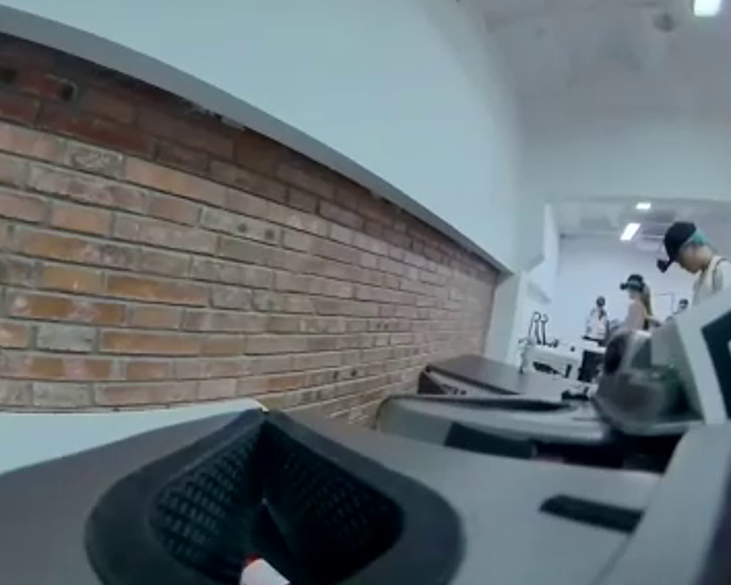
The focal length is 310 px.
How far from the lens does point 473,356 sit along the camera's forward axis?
2274 mm

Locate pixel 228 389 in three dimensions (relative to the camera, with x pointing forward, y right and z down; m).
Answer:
(0.726, -0.333, 0.256)

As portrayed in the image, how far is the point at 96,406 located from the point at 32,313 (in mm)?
234

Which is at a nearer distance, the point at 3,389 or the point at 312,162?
the point at 3,389

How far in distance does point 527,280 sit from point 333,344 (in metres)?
2.558

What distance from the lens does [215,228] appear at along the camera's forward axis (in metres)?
0.630

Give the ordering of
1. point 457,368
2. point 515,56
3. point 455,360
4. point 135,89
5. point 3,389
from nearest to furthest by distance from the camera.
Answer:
point 3,389 < point 135,89 < point 457,368 < point 455,360 < point 515,56

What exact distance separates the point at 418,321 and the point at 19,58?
5.446 feet

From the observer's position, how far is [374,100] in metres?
0.837

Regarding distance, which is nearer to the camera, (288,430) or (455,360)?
(288,430)

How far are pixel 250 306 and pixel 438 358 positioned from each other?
1.394 m

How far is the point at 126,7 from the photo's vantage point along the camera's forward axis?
10.84 inches

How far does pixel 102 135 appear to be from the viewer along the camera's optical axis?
0.389 m

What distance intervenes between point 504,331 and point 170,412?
275.8 cm

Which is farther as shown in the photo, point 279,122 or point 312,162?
point 312,162

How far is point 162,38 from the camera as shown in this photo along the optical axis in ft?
1.110

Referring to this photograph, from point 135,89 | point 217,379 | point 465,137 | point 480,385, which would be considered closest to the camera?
point 135,89

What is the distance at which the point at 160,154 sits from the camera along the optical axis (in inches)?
19.36

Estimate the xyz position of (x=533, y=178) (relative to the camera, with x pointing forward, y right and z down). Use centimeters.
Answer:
(277.6, 158.0, -97.6)

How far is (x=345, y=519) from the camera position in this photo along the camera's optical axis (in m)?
0.075

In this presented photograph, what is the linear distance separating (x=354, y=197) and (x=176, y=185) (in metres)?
0.610

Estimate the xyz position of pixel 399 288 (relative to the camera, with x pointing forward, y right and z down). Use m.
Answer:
(1.358, 0.143, -0.017)

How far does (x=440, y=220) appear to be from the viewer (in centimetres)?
131.1
